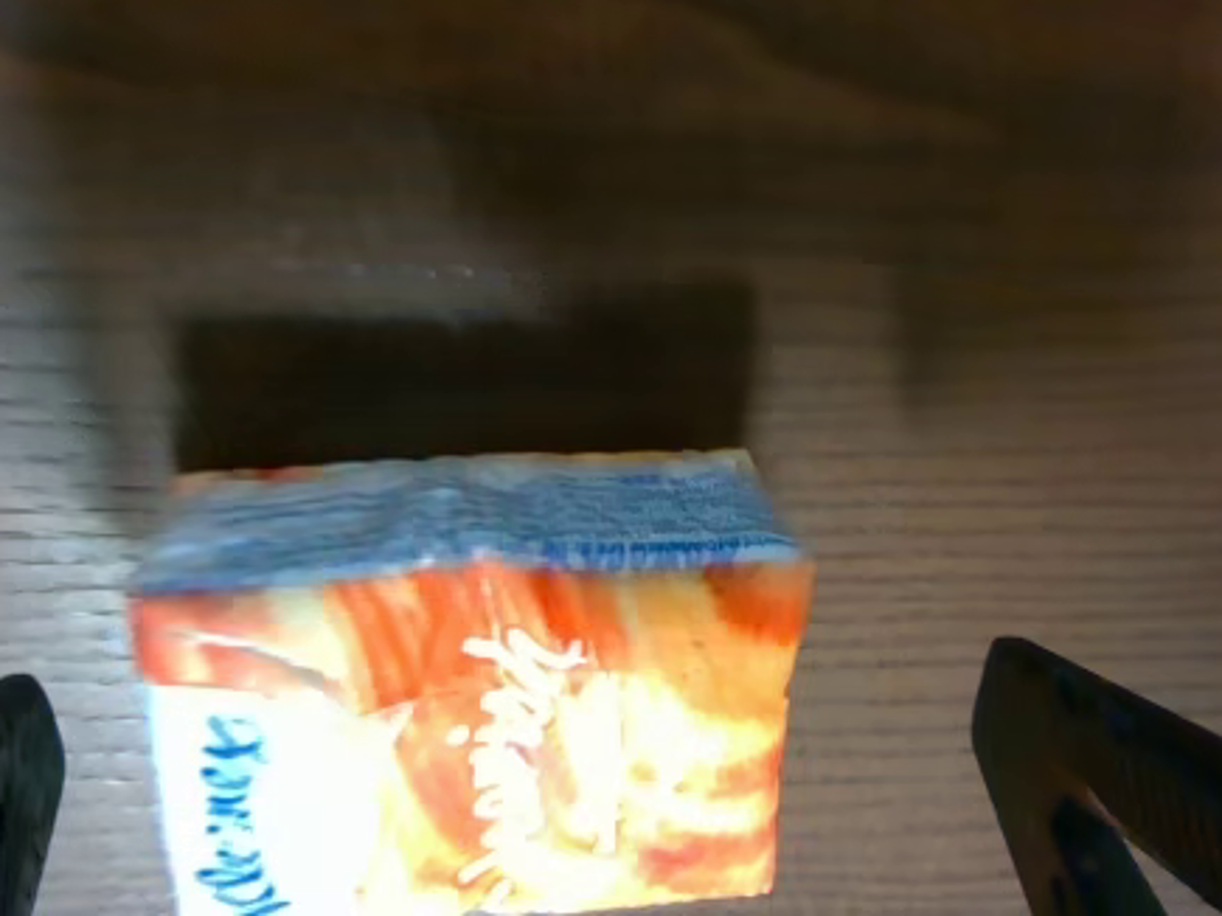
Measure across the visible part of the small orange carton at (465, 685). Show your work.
True size ≈ 6.8 cm
Edges: (146, 693), (789, 678)
Size in the image = sqrt((789 - 146)^2 + (693 - 678)^2) = 643 px
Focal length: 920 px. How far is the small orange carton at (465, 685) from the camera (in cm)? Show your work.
Distance = focal length * true size / size in the image = 920 * 6.8 / 643 = 9.7 cm
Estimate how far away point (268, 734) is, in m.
0.10
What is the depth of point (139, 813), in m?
0.13
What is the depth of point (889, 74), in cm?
10.6
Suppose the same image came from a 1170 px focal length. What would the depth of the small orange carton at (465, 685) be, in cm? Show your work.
Distance = focal length * true size / size in the image = 1170 * 6.8 / 643 = 12.4 cm
